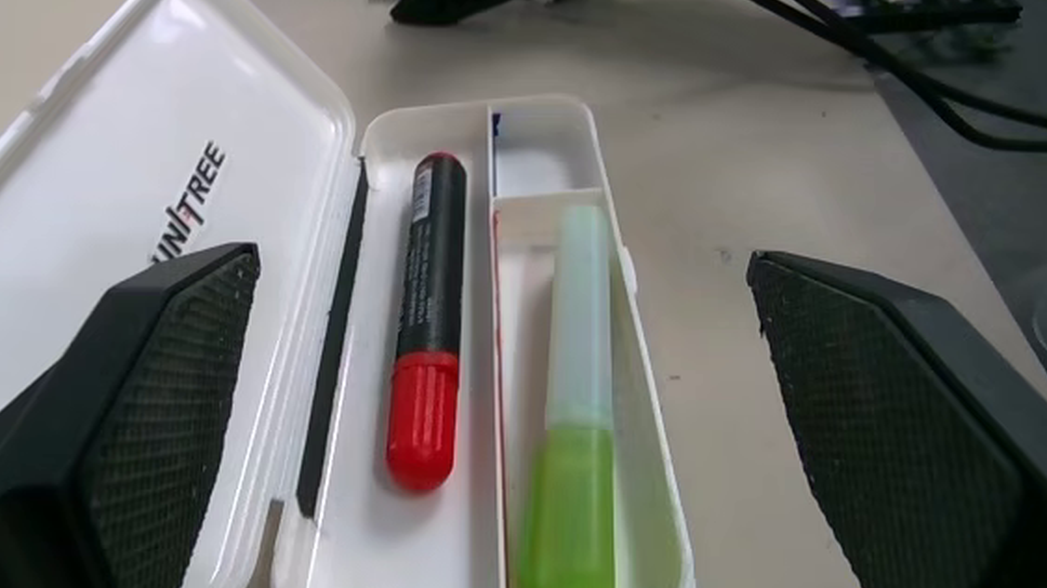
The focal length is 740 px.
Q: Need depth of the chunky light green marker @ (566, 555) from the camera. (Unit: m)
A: 0.154 m
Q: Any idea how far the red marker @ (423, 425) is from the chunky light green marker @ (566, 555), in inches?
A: 2.0 in
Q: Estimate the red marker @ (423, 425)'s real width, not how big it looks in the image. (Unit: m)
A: 0.017 m
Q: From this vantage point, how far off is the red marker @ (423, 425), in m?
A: 0.187 m
